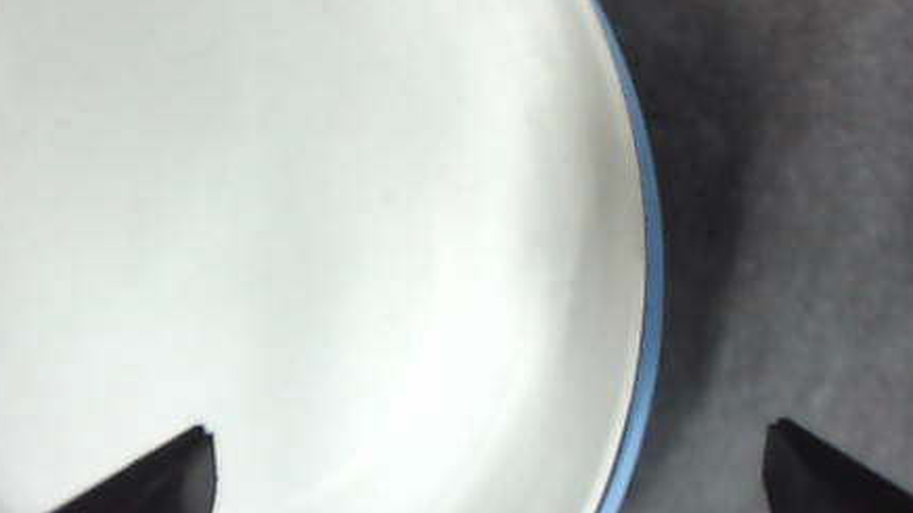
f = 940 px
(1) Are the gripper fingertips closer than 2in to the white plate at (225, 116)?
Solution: no
